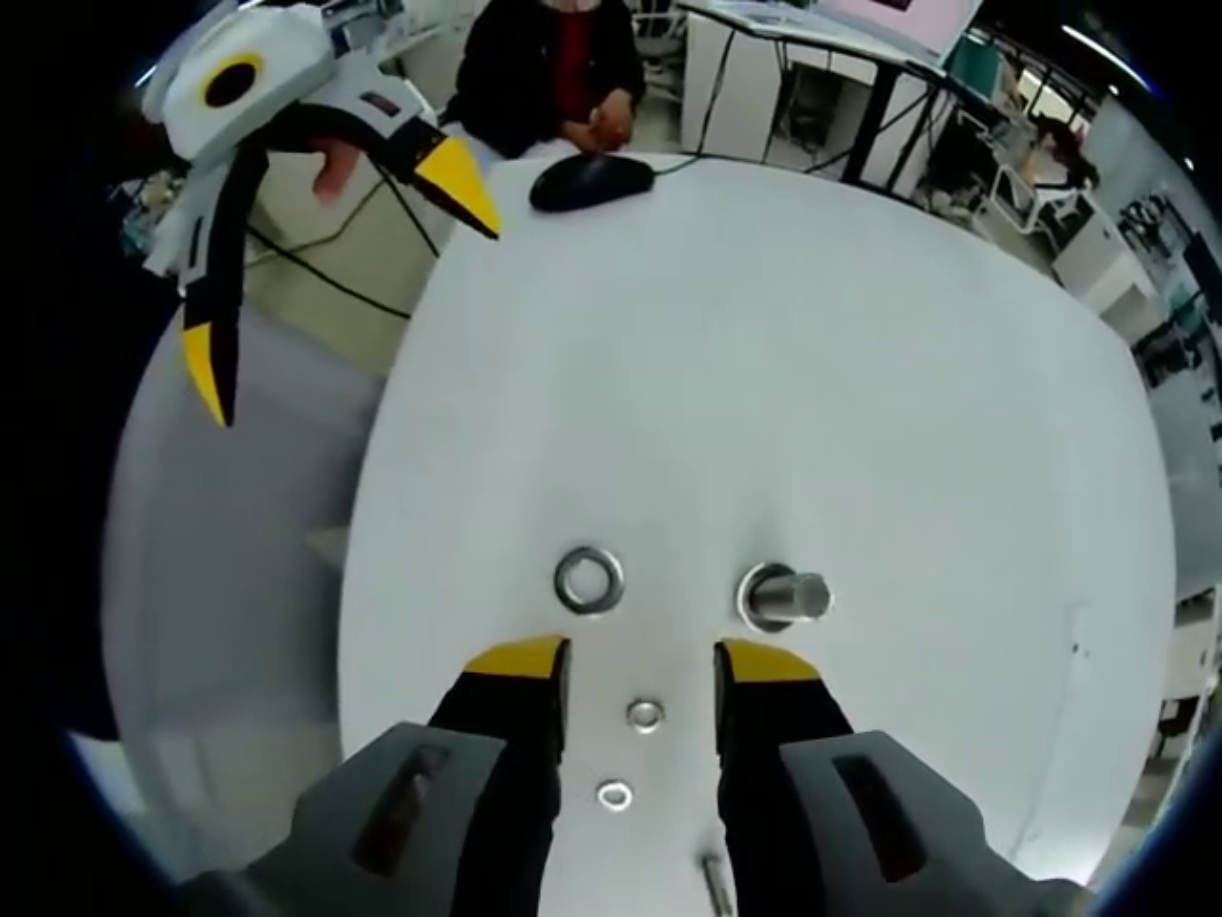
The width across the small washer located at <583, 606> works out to 0.03 m.
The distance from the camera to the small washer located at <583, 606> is 0.19 m.
